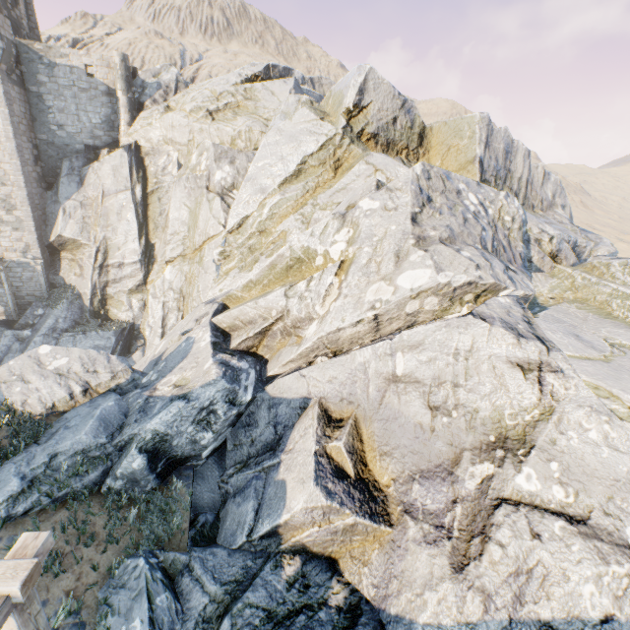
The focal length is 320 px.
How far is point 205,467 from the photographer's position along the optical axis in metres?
8.02

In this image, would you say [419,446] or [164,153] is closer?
[419,446]

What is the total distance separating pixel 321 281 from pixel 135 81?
28.8 meters

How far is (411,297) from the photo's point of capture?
700 centimetres

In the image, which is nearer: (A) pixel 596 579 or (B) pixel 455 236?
(A) pixel 596 579

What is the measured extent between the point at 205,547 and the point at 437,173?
11430 mm

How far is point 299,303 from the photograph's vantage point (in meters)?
8.53

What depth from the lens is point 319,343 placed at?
7.77 m

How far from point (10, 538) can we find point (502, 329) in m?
9.84

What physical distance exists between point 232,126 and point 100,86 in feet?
37.7

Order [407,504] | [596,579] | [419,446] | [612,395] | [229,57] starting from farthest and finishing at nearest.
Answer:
[229,57]
[612,395]
[419,446]
[407,504]
[596,579]

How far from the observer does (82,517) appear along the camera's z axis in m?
6.41

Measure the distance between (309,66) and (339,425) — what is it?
95.9m

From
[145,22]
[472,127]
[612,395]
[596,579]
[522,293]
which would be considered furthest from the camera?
[145,22]

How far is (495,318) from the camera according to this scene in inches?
228

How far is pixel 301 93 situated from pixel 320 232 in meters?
20.9

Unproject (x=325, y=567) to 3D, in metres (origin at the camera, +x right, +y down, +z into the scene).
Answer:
(0.16, 3.95, 4.93)

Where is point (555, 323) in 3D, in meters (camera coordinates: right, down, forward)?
(7.04, 0.24, 9.21)

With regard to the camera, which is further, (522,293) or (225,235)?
(225,235)

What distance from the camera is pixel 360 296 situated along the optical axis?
7.54 meters

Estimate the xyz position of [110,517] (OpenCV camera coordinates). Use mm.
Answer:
(-4146, 4106, 6395)

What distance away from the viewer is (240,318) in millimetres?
9922

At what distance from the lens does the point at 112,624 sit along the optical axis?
191 inches
